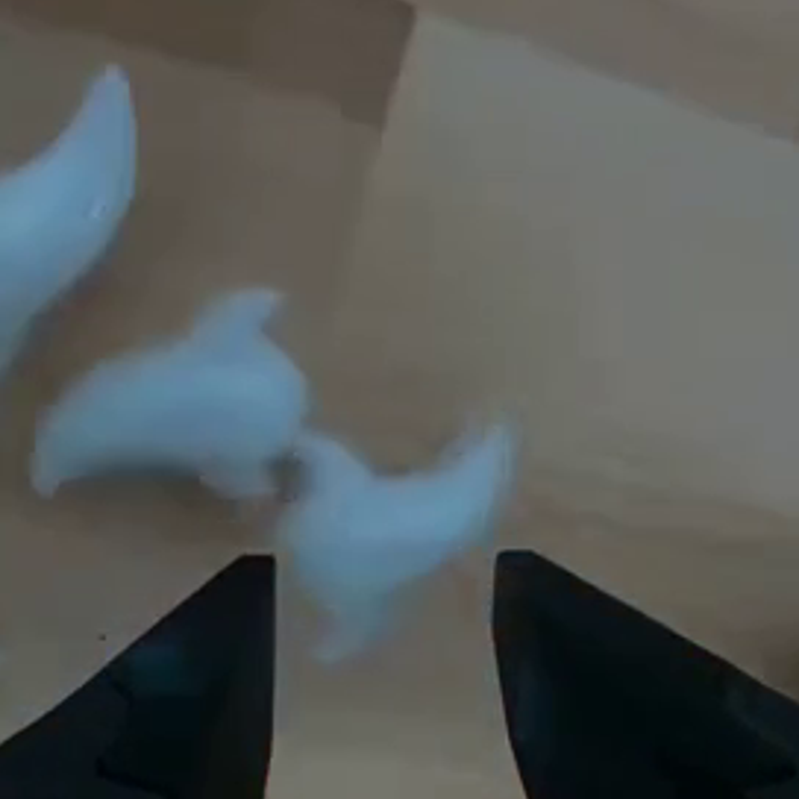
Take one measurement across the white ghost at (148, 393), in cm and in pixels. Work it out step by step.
Real span ≈ 2.7 cm
Opposite edges: (63, 393), (306, 393)
Span in pixels = 306 − 63 = 243 px
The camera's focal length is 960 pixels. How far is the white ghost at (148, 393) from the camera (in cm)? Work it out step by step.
Depth = focal length × real span ÷ span in pixels = 960 × 2.7 ÷ 243 = 10.7 cm
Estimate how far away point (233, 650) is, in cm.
7.8
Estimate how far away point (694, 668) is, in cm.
7.6
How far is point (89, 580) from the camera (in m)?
0.11
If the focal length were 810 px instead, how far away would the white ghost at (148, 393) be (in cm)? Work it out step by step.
Depth = focal length × real span ÷ span in pixels = 810 × 2.7 ÷ 243 = 9.0 cm
